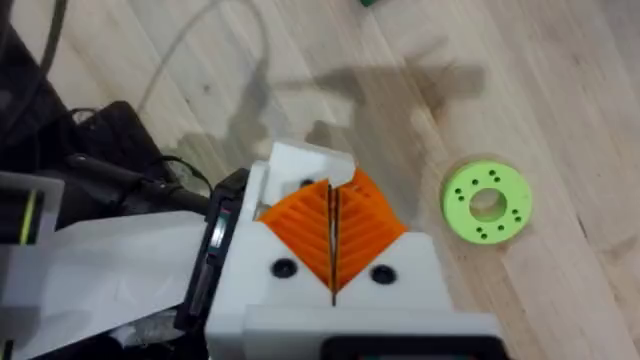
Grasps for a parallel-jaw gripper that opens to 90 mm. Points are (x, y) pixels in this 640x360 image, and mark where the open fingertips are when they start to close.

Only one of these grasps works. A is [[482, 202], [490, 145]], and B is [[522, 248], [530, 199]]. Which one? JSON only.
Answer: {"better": "A", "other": "finger_hits_object"}

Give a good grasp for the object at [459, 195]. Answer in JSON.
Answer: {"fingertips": [[476, 245], [482, 197]]}

